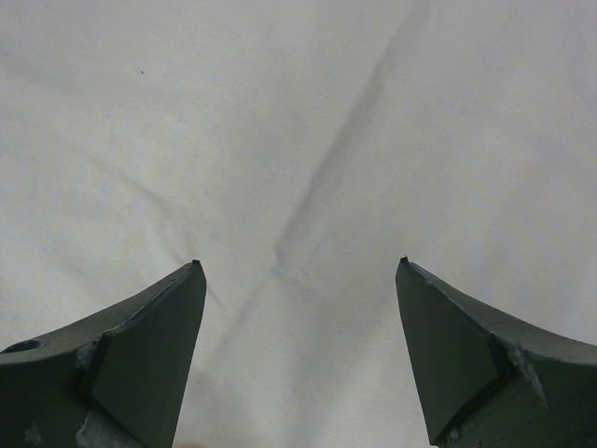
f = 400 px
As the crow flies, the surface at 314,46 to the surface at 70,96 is 0.166 m.
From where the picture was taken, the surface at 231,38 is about 0.273 m away.
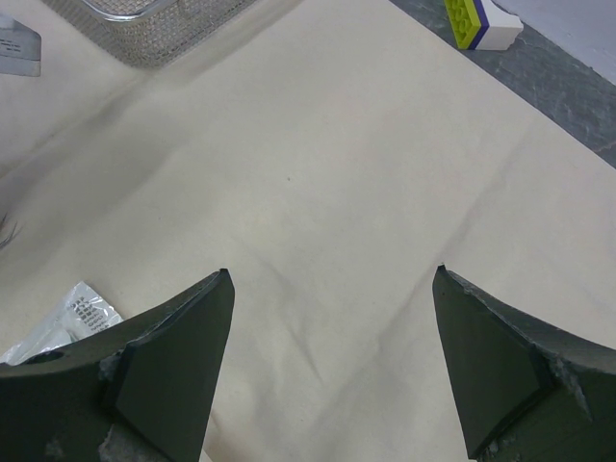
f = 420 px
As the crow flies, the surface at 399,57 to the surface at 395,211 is 0.170 m.
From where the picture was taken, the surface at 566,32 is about 0.455 m away.
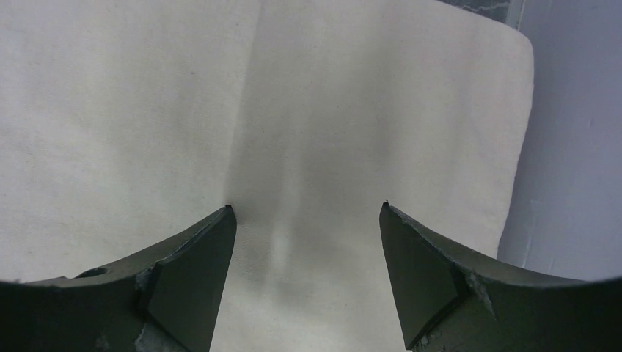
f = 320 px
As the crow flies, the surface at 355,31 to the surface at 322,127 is 0.049 m.
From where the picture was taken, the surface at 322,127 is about 0.156 m away.
